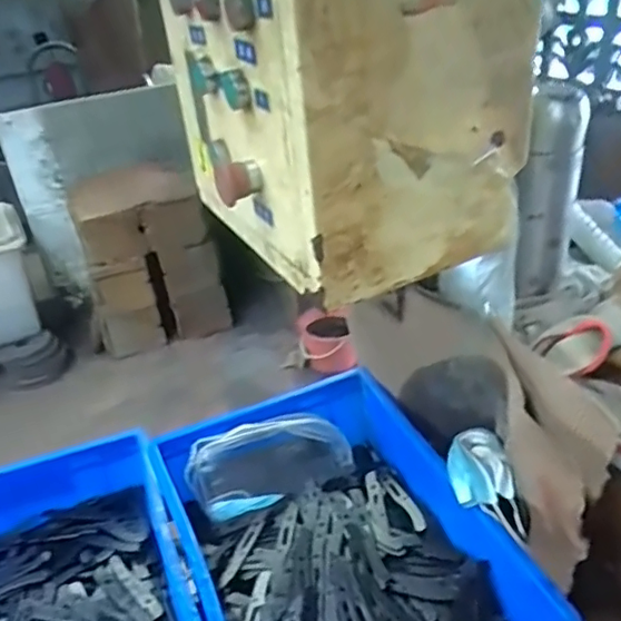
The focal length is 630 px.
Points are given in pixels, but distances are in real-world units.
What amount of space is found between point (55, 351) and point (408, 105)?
6.578ft

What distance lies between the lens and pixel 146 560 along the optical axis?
72.3 centimetres

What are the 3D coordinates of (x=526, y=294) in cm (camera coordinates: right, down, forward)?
(22.9, -1.7, 66.3)

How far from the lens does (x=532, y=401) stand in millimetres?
528

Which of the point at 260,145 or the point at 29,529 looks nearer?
the point at 260,145

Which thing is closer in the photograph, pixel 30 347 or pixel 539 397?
pixel 539 397

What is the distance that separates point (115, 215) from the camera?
202.5 cm

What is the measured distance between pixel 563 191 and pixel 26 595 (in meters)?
0.708

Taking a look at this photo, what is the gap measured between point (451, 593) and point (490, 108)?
1.522 feet

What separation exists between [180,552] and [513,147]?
1.635ft

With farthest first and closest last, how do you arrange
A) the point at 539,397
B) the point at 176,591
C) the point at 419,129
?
the point at 176,591, the point at 539,397, the point at 419,129

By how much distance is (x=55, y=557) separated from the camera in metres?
0.732

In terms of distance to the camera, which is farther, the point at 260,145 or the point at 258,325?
the point at 258,325

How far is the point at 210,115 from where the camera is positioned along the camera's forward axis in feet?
1.955

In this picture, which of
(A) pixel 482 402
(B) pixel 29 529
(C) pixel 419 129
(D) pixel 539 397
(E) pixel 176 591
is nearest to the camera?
(C) pixel 419 129

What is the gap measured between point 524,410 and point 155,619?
43.0cm

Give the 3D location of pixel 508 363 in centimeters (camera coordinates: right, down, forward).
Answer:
(17.8, 4.8, 56.5)

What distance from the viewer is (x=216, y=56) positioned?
0.555 m

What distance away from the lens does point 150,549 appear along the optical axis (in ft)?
2.407

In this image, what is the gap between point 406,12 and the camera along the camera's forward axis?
418 millimetres

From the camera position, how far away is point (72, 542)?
0.753 m

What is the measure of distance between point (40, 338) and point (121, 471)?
5.038 feet

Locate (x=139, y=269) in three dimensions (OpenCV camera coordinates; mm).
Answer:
(-581, -138, 2135)
